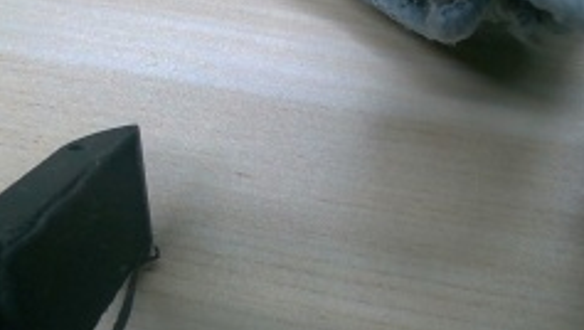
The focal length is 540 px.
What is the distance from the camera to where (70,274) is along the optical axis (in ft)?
0.226

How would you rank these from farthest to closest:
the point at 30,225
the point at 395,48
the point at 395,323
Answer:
the point at 395,48, the point at 395,323, the point at 30,225

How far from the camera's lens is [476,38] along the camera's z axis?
0.116 metres

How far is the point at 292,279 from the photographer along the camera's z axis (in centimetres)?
9.9

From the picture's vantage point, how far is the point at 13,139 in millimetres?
115

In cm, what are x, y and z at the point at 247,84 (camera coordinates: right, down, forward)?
(-0.9, -1.7, 11.5)

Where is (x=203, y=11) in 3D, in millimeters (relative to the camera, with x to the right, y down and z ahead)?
(-20, -36, 124)

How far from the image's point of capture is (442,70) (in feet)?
0.372

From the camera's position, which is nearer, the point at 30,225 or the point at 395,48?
the point at 30,225

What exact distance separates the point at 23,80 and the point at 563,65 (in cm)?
11.8

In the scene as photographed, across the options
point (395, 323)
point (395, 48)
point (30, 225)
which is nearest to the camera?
point (30, 225)

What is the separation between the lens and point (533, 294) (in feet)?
0.311

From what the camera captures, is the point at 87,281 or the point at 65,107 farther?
the point at 65,107

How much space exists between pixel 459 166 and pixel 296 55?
4.3 centimetres

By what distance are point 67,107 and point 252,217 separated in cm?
4.7

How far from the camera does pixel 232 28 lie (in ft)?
0.399

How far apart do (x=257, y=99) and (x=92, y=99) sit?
0.035 m

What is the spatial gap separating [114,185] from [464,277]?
6.2 centimetres

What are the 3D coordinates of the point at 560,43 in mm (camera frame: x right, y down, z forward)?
(61, -27, 114)

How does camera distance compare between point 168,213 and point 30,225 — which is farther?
point 168,213

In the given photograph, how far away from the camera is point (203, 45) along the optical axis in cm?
12.0

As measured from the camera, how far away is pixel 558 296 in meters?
0.094

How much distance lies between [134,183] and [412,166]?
5.3cm
